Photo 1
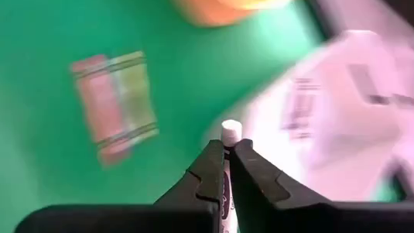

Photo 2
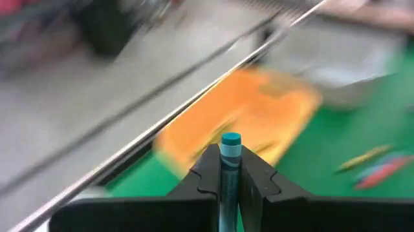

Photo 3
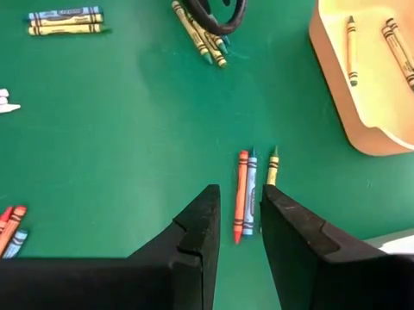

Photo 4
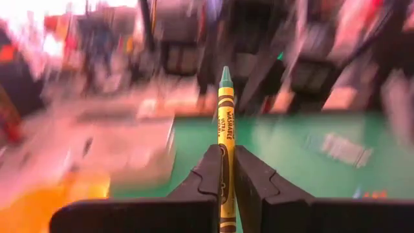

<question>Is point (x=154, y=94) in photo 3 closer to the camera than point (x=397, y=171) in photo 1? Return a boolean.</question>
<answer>True</answer>
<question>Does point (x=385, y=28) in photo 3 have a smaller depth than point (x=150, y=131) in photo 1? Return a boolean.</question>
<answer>False</answer>
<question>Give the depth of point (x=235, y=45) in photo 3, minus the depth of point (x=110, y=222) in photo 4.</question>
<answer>29.1 centimetres</answer>
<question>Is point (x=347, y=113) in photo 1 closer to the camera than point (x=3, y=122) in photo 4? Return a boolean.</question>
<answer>True</answer>
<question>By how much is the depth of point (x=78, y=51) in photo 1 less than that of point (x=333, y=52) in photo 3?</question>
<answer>5.6 centimetres</answer>
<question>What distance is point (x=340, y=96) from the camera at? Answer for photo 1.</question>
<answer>32.2 centimetres</answer>
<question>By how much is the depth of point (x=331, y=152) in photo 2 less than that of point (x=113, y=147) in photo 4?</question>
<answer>19.4 centimetres</answer>
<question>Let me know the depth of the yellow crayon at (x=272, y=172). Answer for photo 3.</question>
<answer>28.5 centimetres</answer>
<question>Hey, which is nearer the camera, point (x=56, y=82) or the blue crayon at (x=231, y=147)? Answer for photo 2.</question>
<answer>The blue crayon at (x=231, y=147)</answer>
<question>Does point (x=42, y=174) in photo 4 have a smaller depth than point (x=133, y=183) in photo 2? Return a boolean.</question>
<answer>False</answer>
